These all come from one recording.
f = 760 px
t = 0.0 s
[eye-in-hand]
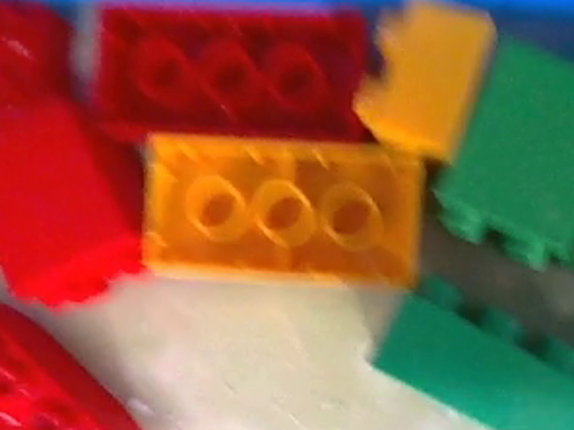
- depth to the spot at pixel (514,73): 0.16m
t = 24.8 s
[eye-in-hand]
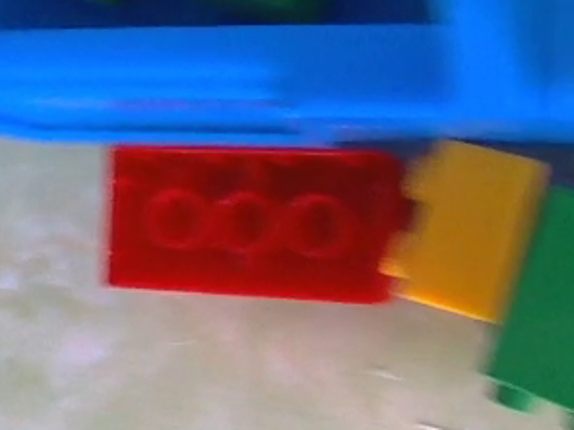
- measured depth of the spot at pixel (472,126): 0.13m
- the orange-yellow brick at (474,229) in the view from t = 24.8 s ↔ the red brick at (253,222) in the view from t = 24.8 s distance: 0.05m
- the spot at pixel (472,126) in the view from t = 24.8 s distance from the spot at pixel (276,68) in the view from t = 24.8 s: 0.03m
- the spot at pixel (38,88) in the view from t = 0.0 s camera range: 0.20m
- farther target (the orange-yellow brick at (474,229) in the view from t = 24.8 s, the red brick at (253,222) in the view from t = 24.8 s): The red brick
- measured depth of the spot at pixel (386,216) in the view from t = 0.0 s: 0.18m
